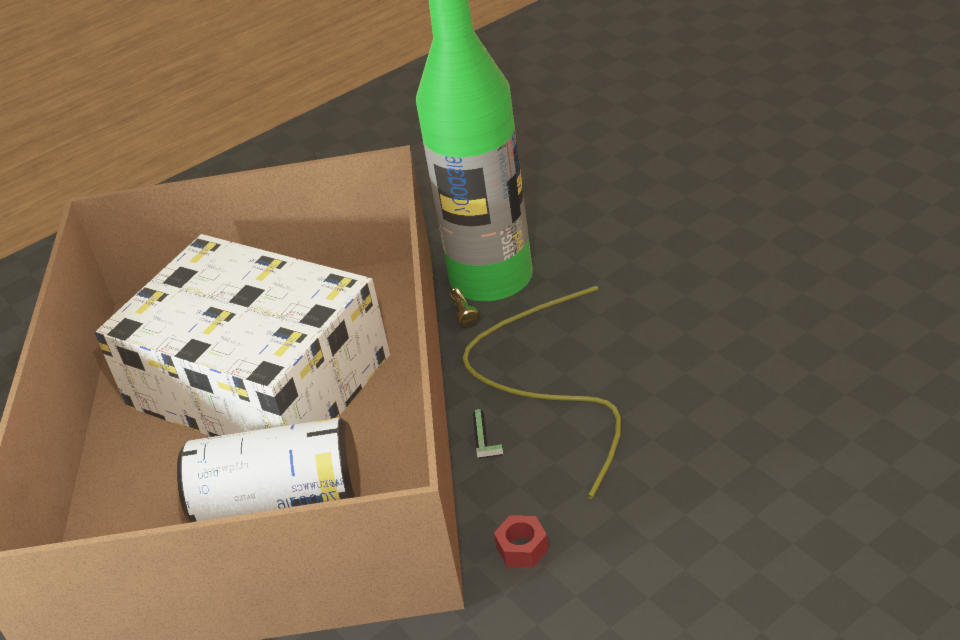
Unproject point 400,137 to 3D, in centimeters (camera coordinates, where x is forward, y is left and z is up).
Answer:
(130.4, 8.4, 19.3)

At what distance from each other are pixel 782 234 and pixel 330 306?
414mm

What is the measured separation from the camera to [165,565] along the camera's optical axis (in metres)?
0.78

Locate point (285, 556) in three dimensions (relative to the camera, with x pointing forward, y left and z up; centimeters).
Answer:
(78.5, 12.4, -15.0)

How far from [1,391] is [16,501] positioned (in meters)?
0.25

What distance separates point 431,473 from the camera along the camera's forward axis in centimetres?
76.9

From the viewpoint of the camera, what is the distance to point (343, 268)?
1.14 m

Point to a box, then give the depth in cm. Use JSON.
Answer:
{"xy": [244, 340], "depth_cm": 94.3}

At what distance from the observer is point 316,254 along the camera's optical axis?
1123 millimetres

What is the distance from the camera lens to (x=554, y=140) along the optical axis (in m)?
1.26

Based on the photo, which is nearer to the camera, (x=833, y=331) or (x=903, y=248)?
(x=833, y=331)

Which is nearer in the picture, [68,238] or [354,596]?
[354,596]

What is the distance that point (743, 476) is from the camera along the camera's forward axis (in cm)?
89.2

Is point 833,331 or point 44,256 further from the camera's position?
point 44,256

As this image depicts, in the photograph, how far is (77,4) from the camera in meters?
3.54

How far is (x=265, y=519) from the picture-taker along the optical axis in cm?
76.1

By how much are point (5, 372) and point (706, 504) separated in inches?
24.53

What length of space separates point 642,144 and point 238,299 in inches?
18.26
